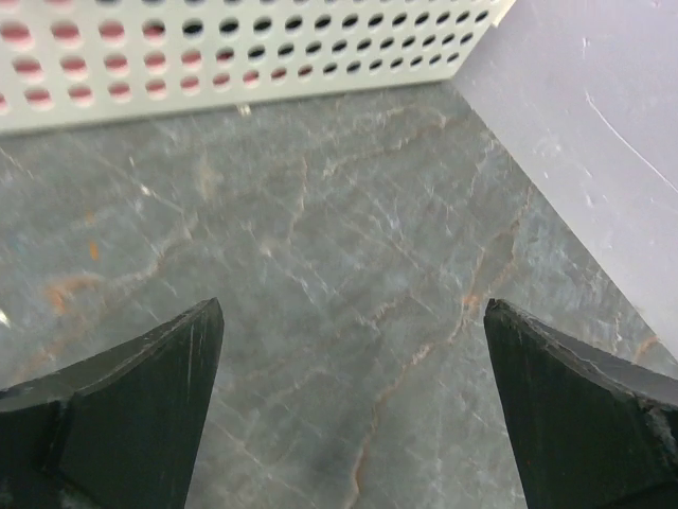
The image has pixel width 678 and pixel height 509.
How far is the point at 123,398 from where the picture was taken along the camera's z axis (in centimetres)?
8.7

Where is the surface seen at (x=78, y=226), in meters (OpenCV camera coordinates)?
(-0.106, -0.011, 0.191)

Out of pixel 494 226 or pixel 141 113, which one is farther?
pixel 494 226

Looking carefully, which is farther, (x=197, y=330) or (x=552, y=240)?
(x=552, y=240)

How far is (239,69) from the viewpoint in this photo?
216 mm

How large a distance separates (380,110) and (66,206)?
0.574ft

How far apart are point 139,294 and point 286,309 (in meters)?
0.059

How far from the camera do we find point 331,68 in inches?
9.73

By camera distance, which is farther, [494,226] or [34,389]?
[494,226]

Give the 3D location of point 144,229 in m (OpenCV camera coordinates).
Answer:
(-0.082, -0.011, 0.198)

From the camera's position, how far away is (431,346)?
0.214 metres

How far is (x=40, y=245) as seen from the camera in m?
0.183

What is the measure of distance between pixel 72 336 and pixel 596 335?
255 millimetres

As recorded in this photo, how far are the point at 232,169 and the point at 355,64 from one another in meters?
0.094

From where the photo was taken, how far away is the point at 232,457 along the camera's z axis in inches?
6.64

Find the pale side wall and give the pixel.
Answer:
(675, 159)

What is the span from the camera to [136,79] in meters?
0.196

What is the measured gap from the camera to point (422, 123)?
0.931 feet
